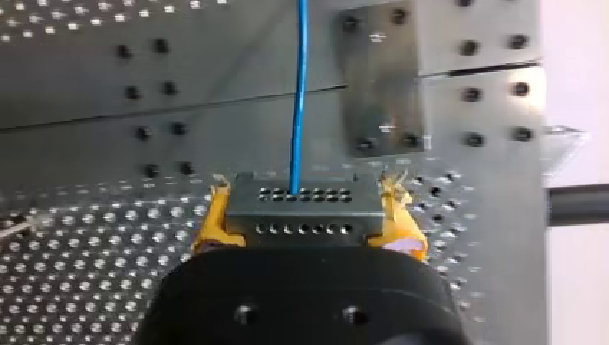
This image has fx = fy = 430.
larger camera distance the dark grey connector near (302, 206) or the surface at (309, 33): the surface at (309, 33)
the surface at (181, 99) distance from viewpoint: 12.8 inches
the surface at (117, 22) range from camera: 12.6 inches
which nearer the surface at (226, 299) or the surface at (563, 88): the surface at (226, 299)
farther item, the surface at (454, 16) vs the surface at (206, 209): the surface at (206, 209)
